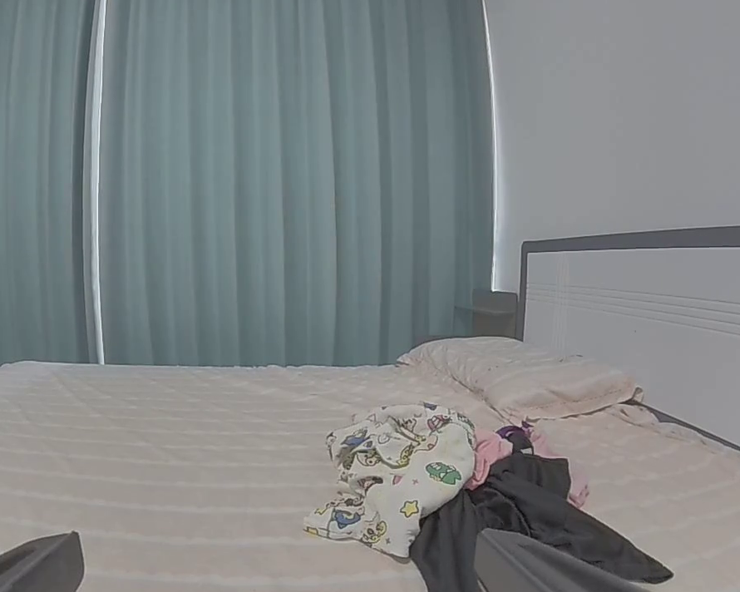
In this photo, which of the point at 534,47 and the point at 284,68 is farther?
the point at 284,68

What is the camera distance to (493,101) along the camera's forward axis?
192.7 centimetres

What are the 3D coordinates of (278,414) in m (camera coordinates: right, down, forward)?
(-0.214, 0.285, 0.997)

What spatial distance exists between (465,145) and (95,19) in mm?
1828

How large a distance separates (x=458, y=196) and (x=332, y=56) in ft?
2.757

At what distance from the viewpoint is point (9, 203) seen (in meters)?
1.556

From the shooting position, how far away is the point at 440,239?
1985 millimetres

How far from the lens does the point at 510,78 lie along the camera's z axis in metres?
1.753

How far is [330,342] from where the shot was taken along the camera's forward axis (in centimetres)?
188.9

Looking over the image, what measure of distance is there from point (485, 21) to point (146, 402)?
216.8cm

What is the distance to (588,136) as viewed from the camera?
1299 mm

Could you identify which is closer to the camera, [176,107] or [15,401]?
[15,401]

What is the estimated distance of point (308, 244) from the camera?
184.3cm

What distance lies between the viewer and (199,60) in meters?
1.695

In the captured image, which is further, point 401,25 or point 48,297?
point 401,25

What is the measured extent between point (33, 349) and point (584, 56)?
2.501 meters

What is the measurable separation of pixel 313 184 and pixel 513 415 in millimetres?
1275

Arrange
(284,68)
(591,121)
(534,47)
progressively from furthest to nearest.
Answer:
(284,68) > (534,47) > (591,121)

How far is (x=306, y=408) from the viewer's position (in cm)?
104.8

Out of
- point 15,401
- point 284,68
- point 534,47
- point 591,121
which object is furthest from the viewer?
point 284,68

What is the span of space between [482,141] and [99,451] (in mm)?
1920

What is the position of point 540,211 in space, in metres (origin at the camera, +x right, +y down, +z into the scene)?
(0.640, -0.314, 1.595)

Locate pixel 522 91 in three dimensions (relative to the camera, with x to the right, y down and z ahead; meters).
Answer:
(0.638, -0.820, 1.676)
